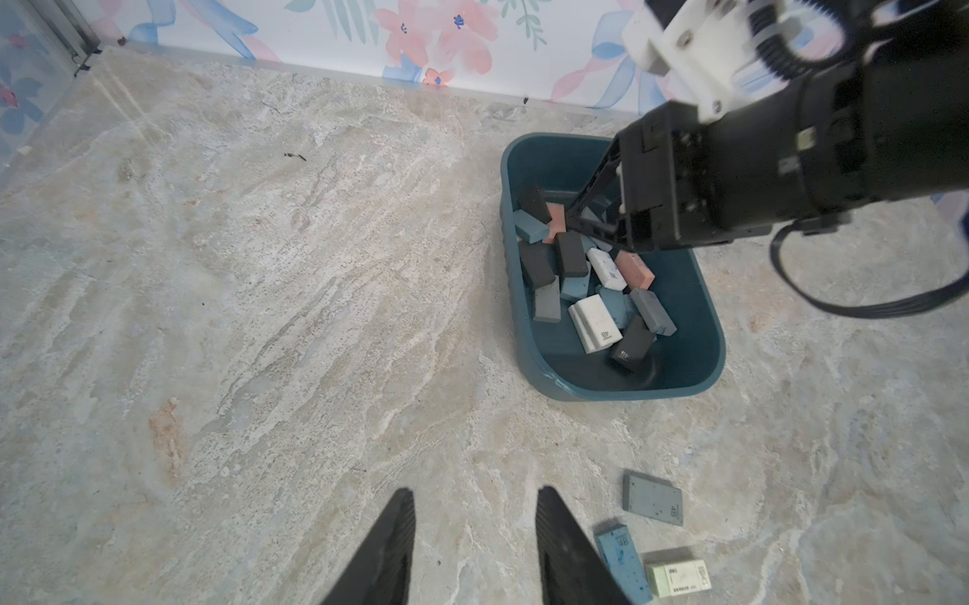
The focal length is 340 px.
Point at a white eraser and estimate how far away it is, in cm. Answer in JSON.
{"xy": [607, 271], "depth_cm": 32.4}
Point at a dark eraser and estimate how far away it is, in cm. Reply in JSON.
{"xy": [540, 276], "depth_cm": 31.5}
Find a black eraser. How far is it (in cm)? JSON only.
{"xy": [530, 198], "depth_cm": 35.8}
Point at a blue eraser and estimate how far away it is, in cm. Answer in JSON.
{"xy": [617, 549], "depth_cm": 24.6}
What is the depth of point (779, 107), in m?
0.152
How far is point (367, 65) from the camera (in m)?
0.444
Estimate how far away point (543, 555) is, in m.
0.085
